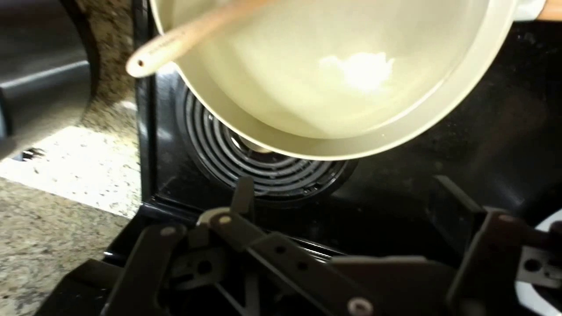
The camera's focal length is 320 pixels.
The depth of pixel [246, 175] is forty-two centimetres.
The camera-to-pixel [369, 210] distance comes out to forty-two centimetres.
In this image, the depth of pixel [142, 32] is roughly thirty-six centimetres.
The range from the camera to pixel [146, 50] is twenty-eight centimetres.
